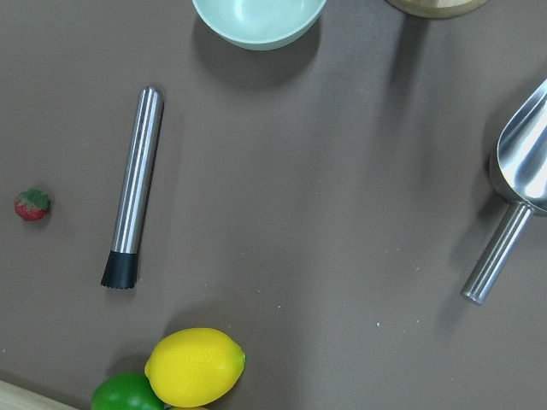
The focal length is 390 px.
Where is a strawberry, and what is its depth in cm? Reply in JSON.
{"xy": [32, 206], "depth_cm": 39.9}
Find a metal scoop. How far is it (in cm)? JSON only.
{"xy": [522, 171], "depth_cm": 35.2}
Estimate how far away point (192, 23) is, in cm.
42.3
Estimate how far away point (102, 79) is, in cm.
42.9
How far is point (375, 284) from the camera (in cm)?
38.4
